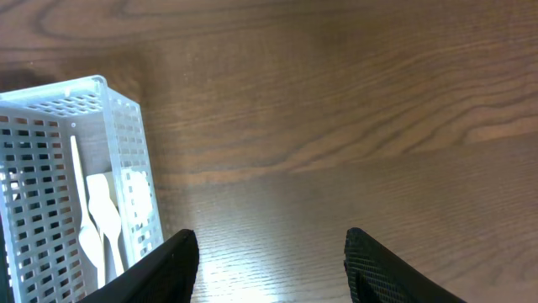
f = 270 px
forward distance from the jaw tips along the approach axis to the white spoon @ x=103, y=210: 20.1 cm
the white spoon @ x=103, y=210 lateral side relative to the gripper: left
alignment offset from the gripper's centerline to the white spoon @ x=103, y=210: left by 20.3 cm; down by 13.7 cm
